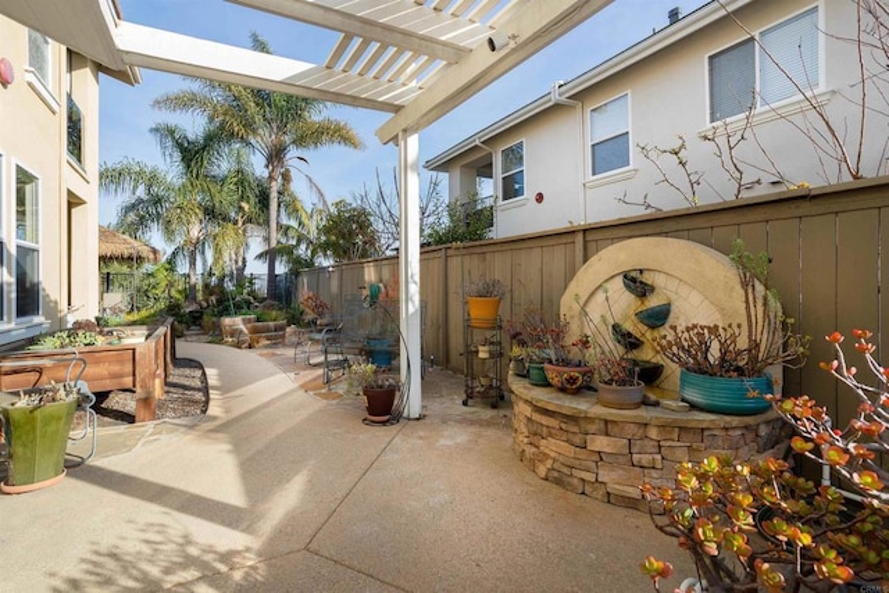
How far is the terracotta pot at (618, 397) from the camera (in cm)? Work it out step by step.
Endpoints: (597, 395), (644, 396)
Physical size ≈ 29.4 cm
Size in the image = √((644 − 597)² + (396 − 395)²) = 47 px
Focal length ≈ 430 px
Distance = focal length × physical size / size in the image = 430 × 29.4 / 47 = 269.0 cm
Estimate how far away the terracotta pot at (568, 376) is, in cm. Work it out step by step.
Endpoints: (544, 372), (592, 376)
Physical size ≈ 34.3 cm
Size in the image = √((592 − 544)² + (376 − 372)²) = 48 px
Distance = focal length × physical size / size in the image = 430 × 34.3 / 48 = 307.3 cm
